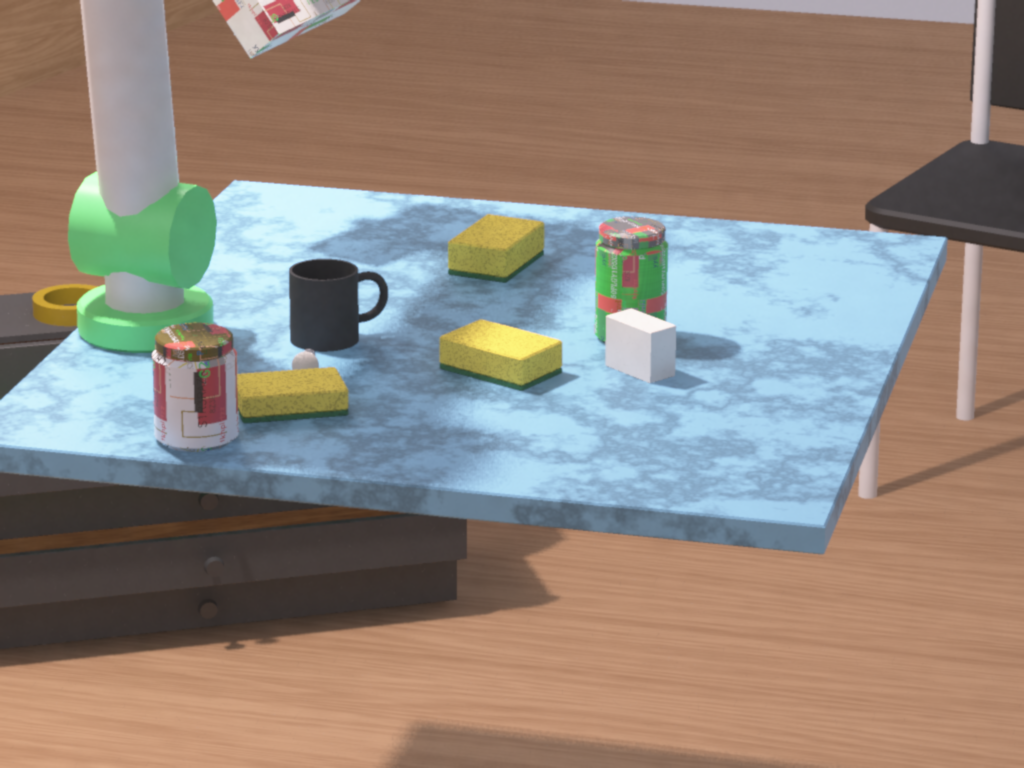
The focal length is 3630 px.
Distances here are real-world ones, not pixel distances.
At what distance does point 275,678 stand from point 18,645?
1.186 feet

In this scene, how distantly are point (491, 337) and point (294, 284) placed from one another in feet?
0.72

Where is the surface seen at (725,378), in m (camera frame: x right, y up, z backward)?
(0.220, 0.006, -3.745)

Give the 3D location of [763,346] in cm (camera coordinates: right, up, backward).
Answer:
(26.6, 4.0, -383.7)

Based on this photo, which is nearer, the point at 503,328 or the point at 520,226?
the point at 503,328

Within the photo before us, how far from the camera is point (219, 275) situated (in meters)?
4.04

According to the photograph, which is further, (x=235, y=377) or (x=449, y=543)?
(x=449, y=543)

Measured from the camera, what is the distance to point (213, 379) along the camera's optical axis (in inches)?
138.47

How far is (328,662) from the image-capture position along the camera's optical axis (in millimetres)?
4924

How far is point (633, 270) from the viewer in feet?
12.44

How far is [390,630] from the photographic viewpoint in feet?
16.48

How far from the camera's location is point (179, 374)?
3.51 metres

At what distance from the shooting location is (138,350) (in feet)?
12.47

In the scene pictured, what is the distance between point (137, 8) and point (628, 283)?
58.4 cm

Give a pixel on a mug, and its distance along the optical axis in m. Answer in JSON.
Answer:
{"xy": [329, 304], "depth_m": 3.795}

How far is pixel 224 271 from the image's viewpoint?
159.70 inches

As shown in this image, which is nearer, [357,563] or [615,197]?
[357,563]

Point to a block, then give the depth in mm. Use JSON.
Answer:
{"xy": [640, 345], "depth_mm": 3727}

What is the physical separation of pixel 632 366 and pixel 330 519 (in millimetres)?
1450
